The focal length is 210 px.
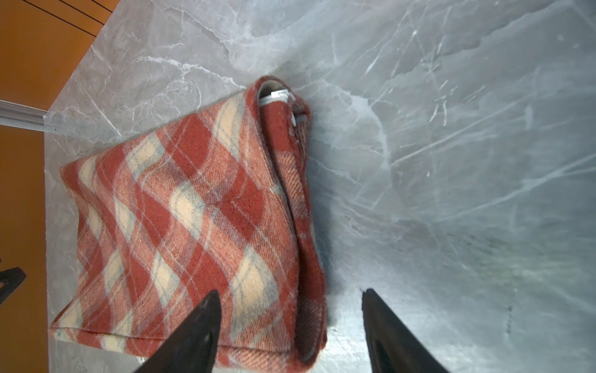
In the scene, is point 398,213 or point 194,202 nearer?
point 398,213

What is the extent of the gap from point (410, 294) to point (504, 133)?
9.6cm

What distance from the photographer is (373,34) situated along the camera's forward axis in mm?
142

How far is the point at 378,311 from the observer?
0.254ft

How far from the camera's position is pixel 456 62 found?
11.9cm

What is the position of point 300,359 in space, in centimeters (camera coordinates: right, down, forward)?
(0.5, 9.2, 11.4)

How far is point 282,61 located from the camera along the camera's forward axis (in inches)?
7.03

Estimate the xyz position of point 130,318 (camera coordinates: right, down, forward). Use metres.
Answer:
(-0.184, 0.147, 0.239)

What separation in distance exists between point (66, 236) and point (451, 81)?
2.088 ft

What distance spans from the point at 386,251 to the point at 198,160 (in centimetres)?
16.6

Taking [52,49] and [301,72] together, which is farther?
[52,49]

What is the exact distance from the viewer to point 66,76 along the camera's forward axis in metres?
0.493

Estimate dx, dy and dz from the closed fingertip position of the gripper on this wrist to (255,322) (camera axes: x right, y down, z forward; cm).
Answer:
(-2.1, 3.3, 3.8)

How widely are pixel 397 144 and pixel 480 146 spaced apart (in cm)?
4.0

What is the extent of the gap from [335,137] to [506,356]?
142 millimetres

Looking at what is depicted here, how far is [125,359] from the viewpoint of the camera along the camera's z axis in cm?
28.3

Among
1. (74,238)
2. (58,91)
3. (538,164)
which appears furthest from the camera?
(58,91)

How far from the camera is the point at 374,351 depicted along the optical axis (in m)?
0.082

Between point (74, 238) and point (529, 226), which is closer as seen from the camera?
point (529, 226)

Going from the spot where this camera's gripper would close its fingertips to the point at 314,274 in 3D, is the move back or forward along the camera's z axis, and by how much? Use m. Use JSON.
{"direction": "forward", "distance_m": 0.037}

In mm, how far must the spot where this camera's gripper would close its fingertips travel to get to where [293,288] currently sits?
31

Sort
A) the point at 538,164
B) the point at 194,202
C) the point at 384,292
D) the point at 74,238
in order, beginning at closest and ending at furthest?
the point at 538,164
the point at 384,292
the point at 194,202
the point at 74,238

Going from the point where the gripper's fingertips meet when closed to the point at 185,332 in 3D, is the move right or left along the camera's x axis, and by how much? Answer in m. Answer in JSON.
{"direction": "left", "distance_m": 0.034}

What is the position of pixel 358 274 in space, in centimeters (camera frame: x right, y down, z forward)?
(4.5, 5.9, 14.0)

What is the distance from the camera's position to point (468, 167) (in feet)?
0.374

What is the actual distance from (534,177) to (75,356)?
634 millimetres

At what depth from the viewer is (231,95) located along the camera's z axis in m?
0.207
